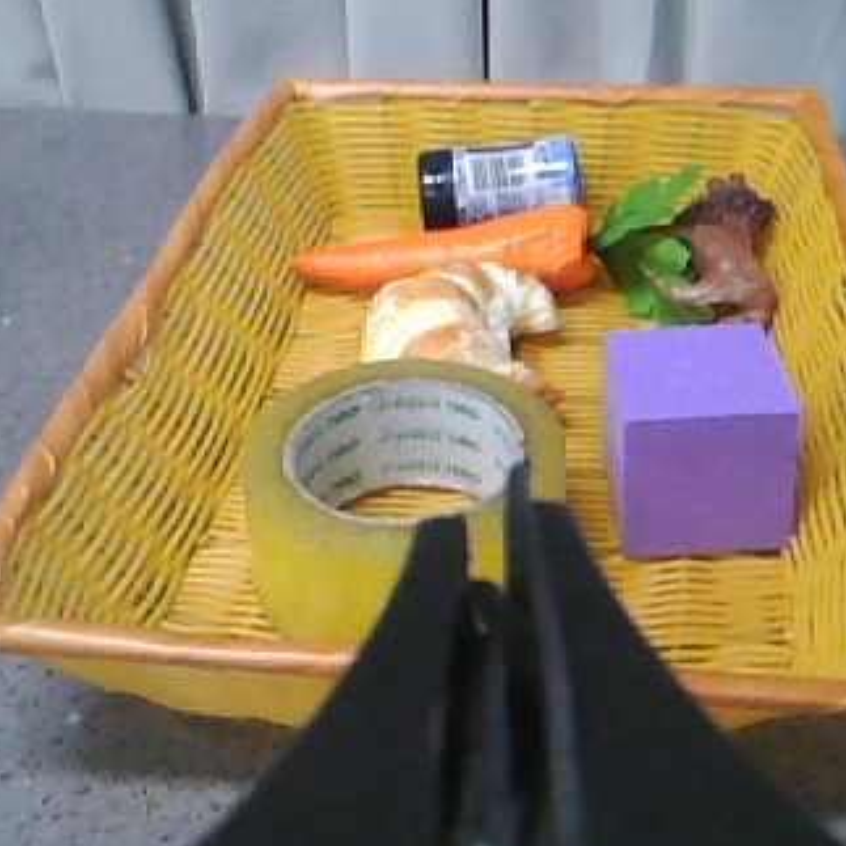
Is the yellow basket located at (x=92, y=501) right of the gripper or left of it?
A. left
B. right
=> A
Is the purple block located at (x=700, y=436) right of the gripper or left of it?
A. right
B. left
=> A
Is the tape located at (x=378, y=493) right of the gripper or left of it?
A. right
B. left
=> B
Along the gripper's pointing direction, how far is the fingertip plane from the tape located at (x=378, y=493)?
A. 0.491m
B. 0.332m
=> B
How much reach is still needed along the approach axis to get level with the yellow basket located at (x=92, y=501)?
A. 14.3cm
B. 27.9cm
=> B
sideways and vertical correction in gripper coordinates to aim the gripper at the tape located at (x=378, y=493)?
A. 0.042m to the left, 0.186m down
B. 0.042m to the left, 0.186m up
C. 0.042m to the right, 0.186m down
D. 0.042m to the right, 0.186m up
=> A
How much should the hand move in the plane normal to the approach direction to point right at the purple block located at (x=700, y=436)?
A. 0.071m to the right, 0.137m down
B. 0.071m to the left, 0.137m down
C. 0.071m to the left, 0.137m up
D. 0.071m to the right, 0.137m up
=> A
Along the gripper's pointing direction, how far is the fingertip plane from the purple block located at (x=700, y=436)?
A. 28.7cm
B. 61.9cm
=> A
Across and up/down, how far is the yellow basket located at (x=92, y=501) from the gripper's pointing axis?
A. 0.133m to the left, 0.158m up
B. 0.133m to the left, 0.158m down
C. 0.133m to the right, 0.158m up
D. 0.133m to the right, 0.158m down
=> B
